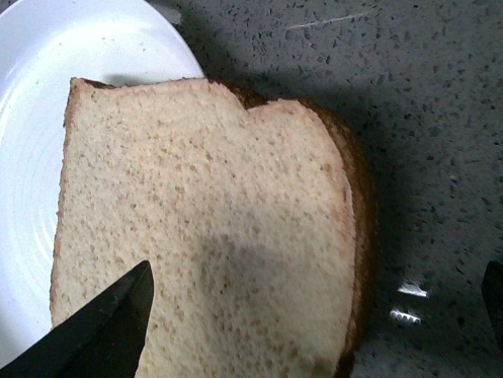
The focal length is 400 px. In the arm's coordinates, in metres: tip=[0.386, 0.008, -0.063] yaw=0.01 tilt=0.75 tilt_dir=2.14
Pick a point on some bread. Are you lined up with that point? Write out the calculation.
Bread: at (239, 192)
Where the gripper would land if it went straight down: (308, 272)
Gap right in the picture ≈ -0.019 m
Gap up in the picture ≈ 0.021 m
Picture right, in the arm's axes = (cos(yaw), sin(yaw)) = (cos(0.01), sin(0.01)) = (1.000, 0.010)
Picture up, in the arm's axes = (-sin(yaw), cos(yaw)) = (-0.010, 1.000)
Move = gap right × picture right + gap up × picture up = -0.019 × (1.000, 0.010) + 0.021 × (-0.010, 1.000) = (-0.019, 0.021) m
Goal = tip + move = (0.386, 0.008) + (-0.019, 0.021) = (0.367, 0.029) m
Distance to move = √((-0.019)² + 0.021²) = 0.028 m
Lined up (within 0.02 m)? 0.028 ≥ 0.02, so no
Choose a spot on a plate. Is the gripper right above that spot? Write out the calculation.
Plate: at (79, 27)
Where the gripper would land if it went straight down: (308, 272)
Gap right in the picture ≈ -0.117 m
Gap up in the picture ≈ 0.097 m
Picture right, in the arm's axes = (cos(yaw), sin(yaw)) = (cos(0.01), sin(0.01)) = (1.000, 0.010)
Picture up, in the arm's axes = (-sin(yaw), cos(yaw)) = (-0.010, 1.000)
Move = gap right × picture right + gap up × picture up = -0.117 × (1.000, 0.010) + 0.097 × (-0.010, 1.000) = (-0.118, 0.096) m
Goal = tip + move = (0.386, 0.008) + (-0.118, 0.096) = (0.268, 0.104) m
Distance to move = √((-0.118)² + 0.096²) = 0.152 m
Lined up (within 0.02 m)? 0.152 ≥ 0.02, so no
